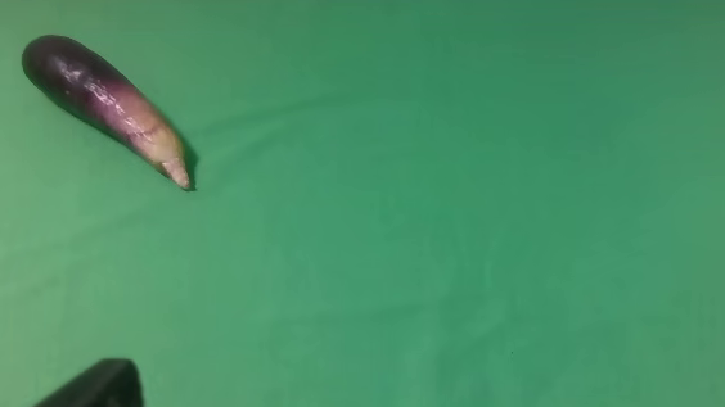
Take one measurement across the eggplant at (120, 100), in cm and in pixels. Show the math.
Physical size ≈ 3.8 cm
Edge pixels: (100, 130), (132, 83)
Apparent size = sqrt((132 - 100)^2 + (130 - 83)^2) = 57 px
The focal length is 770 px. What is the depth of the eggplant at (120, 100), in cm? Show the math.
Depth = focal length * physical size / apparent size = 770 * 3.8 / 57 = 51.3 cm
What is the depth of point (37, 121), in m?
0.563
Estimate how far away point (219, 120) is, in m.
0.562
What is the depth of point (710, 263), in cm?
45.8
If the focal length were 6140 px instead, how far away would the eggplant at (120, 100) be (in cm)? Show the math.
Depth = focal length * physical size / apparent size = 6140 * 3.8 / 57 = 409.3 cm
